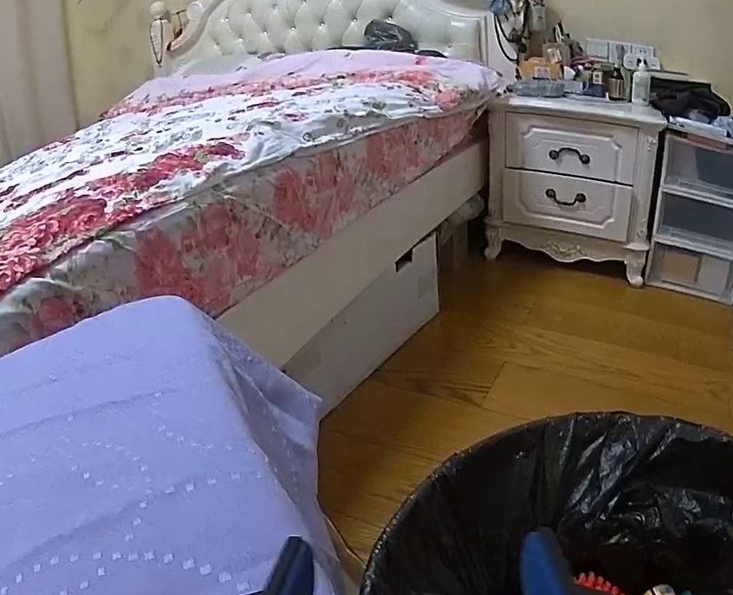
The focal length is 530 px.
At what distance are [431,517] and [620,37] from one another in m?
1.926

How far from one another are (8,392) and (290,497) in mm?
202

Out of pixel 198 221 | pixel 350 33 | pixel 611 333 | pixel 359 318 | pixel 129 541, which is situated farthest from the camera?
pixel 350 33

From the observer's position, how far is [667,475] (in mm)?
270

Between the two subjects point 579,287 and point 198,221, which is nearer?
point 198,221

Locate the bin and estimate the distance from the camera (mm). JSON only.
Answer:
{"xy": [410, 519], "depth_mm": 249}

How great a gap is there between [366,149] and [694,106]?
103.6 cm

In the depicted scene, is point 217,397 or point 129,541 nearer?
point 129,541

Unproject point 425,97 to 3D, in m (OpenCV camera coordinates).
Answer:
(0.135, -0.506, 1.260)

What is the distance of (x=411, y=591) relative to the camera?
230mm

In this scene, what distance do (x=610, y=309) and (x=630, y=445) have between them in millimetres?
1298

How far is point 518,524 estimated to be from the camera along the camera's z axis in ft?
0.919

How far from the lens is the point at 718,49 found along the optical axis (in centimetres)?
143.1

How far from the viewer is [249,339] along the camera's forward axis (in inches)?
33.31

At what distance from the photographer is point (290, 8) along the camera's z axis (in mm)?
2065

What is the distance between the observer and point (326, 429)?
112.7 centimetres

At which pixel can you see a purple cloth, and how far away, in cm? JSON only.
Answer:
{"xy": [20, 528], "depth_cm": 17.2}

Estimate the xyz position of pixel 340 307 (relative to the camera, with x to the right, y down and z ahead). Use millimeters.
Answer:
(-53, 19, 1076)

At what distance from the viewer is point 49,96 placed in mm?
2523
